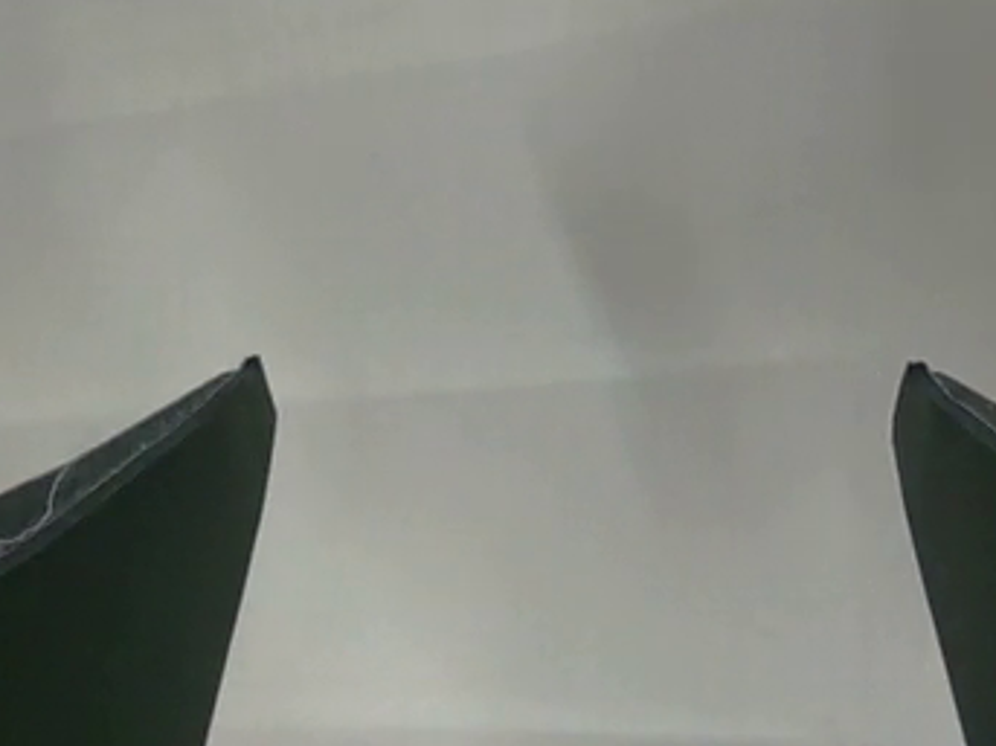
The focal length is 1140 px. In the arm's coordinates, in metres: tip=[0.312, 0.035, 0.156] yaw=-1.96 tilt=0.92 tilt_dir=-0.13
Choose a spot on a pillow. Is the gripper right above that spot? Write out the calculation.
Pillow: pixel (643, 253)
Going straight down, the gripper lands at: (694, 356)
Offset right in the picture ~ -0.010 m
Offset up in the picture ~ 0.019 m
Picture right, in the arm's axes = (cos(yaw), sin(yaw)) = (cos(-1.96), sin(-1.96)) = (-0.379, -0.925)
Picture up, in the arm's axes = (-sin(yaw), cos(yaw)) = (0.925, -0.379)
Move = offset right * picture right + offset up * picture up = -0.010 * (-0.379, -0.925) + 0.019 * (0.925, -0.379) = (0.021, 0.002) m
Goal = tip + move = (0.312, 0.035) + (0.021, 0.002) = (0.333, 0.037) m
Length of the move = sqrt(0.021**2 + 0.002**2) = 0.021 m
Lined up (within 0.02 m)? 0.021 >= 0.02, so no
